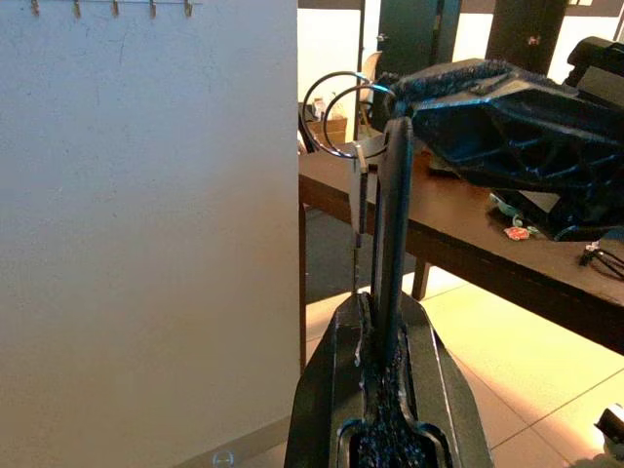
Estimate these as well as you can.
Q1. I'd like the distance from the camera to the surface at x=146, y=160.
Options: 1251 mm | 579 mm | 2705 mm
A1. 579 mm

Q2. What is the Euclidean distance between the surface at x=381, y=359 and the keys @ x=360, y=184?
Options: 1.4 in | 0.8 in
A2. 1.4 in

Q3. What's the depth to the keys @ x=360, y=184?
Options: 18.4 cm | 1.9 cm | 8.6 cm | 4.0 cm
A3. 8.6 cm

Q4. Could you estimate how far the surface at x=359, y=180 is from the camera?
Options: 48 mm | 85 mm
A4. 85 mm

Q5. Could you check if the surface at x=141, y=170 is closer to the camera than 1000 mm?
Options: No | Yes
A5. Yes

